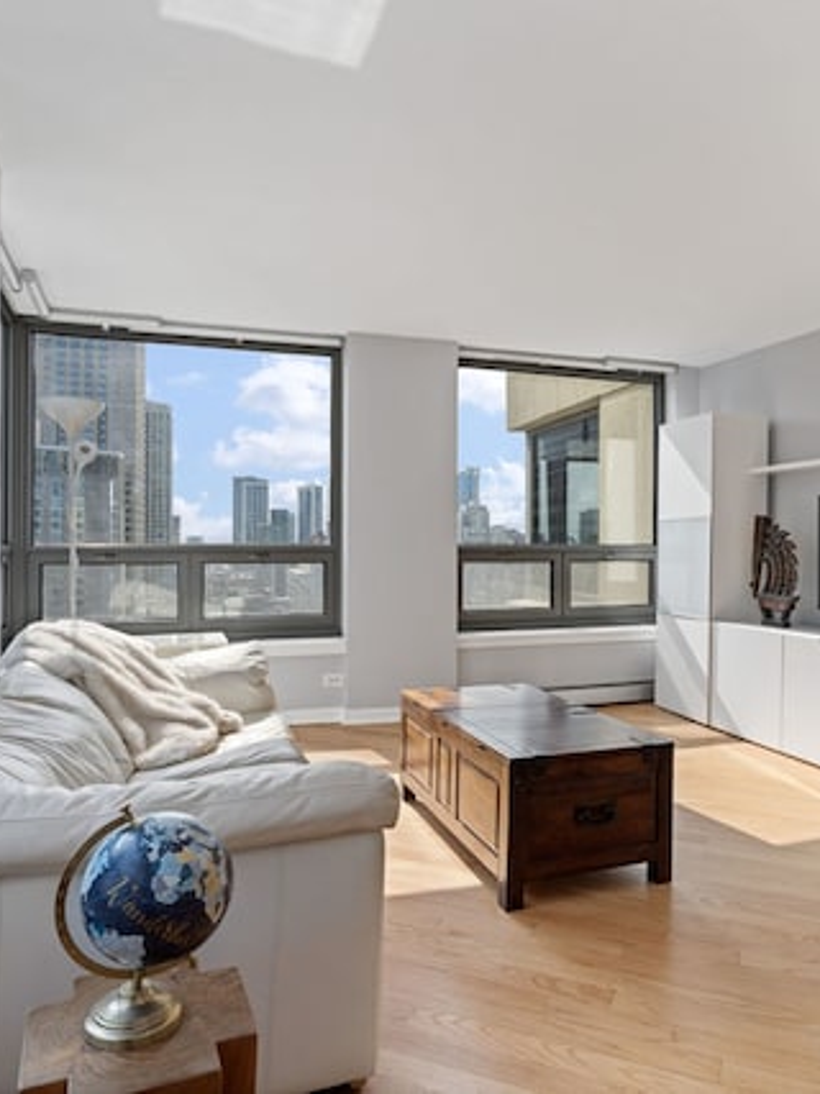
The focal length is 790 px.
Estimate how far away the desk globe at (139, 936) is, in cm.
106.6
